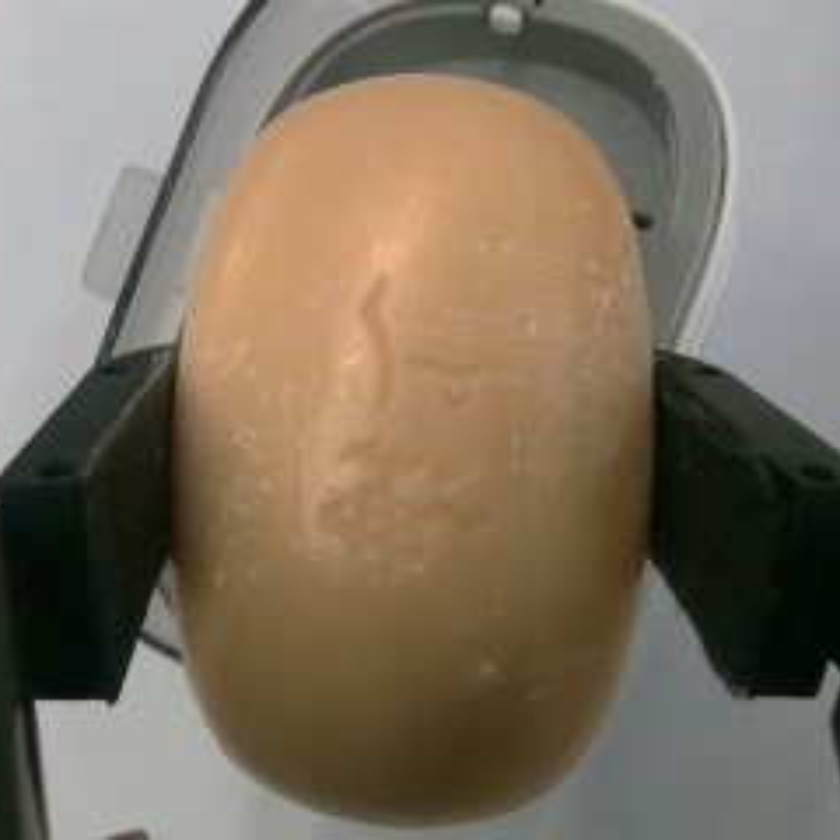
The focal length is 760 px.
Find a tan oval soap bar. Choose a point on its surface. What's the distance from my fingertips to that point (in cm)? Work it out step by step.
Where the fingertips would meet: at (387, 387), depth ≈ 10.8 cm
Tan oval soap bar: at (411, 425), depth ≈ 7.9 cm
Forward = object depth - fingertip depth = 7.9 - 10.8 = -2.9 cm
Right of the fingertips ≈ 0.1 cm
Down from the fingertips ≈ 0.5 cm
Straight-line distance = sqrt(forward^2 + right^2 + down^2) = sqrt((-2.9)^2 + 0.1^2 + 0.5^2) = 2.9 cm
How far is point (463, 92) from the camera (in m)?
0.094
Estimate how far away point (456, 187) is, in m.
0.085
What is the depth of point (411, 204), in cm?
8.4
